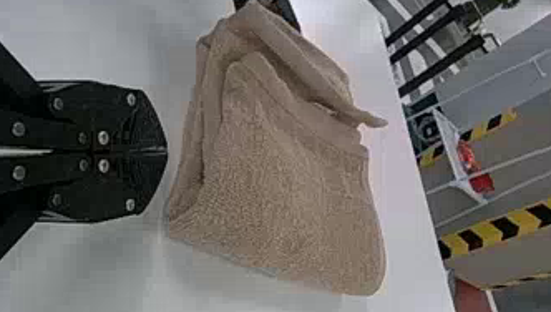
Comparing pixel (370,176) and pixel (526,181), the smaller distance from the camera belongs to pixel (370,176).
In this photo, of pixel (160,62) and pixel (85,39), the more distant one is pixel (160,62).
Between pixel (67,39) and pixel (528,160), the greater distance from the camera belongs to pixel (528,160).
The segment joining pixel (85,39) and pixel (370,176) has a length of 338 millimeters.
The depth at pixel (531,165) is 1847 millimeters.
